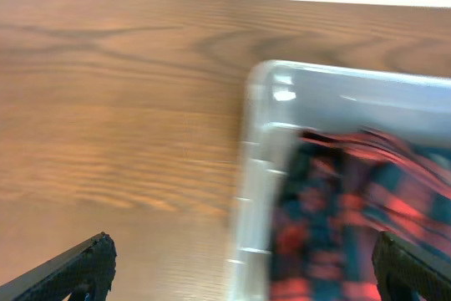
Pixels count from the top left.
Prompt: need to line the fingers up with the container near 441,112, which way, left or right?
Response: right

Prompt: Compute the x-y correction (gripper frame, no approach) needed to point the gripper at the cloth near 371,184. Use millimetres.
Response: right by 138 mm and down by 81 mm

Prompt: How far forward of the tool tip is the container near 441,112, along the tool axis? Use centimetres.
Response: about 20.5 cm

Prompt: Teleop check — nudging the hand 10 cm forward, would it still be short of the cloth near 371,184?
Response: yes

